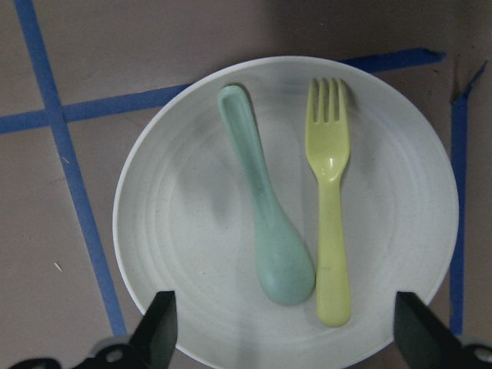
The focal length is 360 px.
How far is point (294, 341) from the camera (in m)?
0.25
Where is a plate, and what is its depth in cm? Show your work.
Pixel: (183, 230)
Endpoints: (114, 212), (457, 212)
Span in pixels = 457 − 114 = 343 px
Real span ≈ 20.6 cm
Distance from the camera = focal length × real span ÷ span in pixels = 360 × 20.6 ÷ 343 = 21.6 cm
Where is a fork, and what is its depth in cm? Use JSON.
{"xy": [327, 134], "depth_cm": 20.3}
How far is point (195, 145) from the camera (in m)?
0.22
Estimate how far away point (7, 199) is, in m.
0.22
